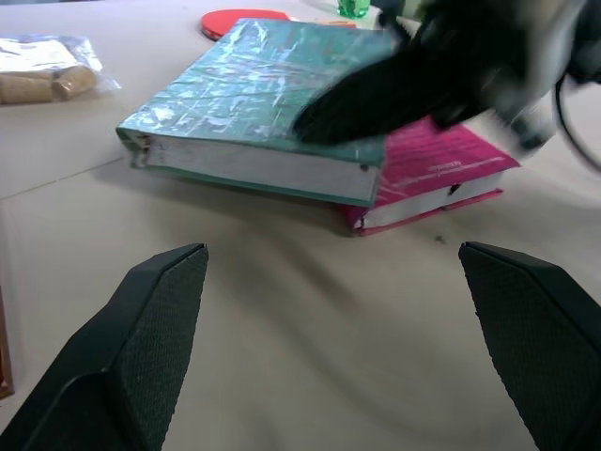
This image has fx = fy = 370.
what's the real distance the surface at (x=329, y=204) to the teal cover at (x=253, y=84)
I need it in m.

approximately 0.100 metres

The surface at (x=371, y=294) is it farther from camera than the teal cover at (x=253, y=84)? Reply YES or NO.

NO

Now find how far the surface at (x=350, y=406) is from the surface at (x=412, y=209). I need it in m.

approximately 0.138 metres

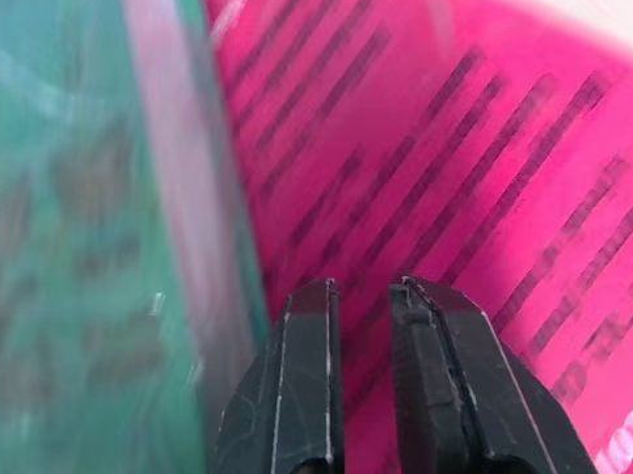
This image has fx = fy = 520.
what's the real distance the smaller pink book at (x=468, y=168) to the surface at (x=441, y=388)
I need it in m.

approximately 0.057 metres

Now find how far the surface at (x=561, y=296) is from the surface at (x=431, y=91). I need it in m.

approximately 0.050 metres

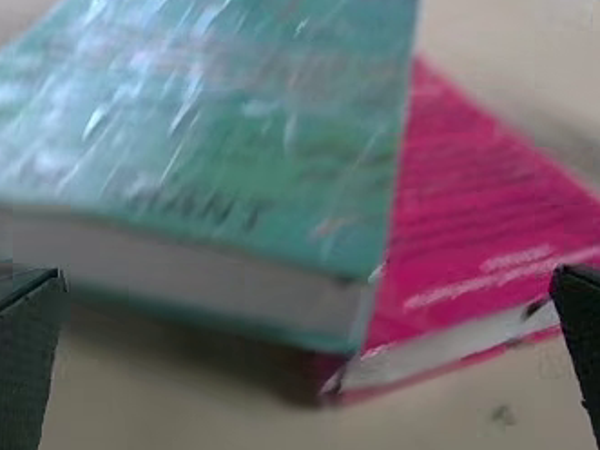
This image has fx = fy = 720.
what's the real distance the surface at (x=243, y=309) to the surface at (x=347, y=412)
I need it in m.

approximately 0.047 metres

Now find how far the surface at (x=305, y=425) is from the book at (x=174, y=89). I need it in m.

approximately 0.122 metres

